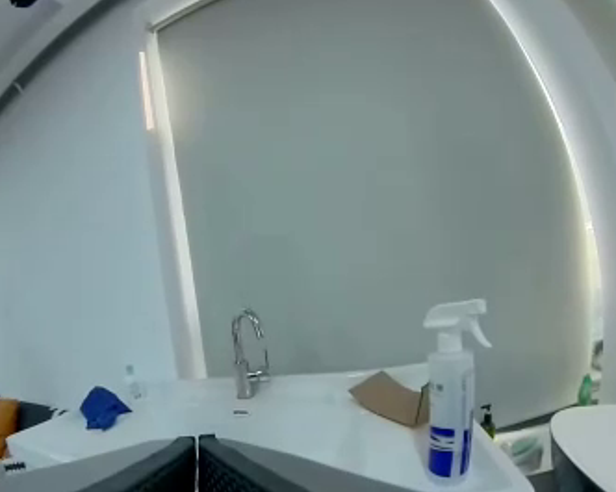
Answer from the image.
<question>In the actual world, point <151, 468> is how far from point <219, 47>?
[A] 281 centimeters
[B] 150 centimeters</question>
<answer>B</answer>
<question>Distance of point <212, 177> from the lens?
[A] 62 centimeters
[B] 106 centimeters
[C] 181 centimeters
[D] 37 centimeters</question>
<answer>B</answer>
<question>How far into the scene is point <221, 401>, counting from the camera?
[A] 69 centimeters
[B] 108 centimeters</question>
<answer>A</answer>
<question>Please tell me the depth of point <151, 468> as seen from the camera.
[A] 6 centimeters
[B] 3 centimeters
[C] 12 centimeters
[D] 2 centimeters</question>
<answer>A</answer>
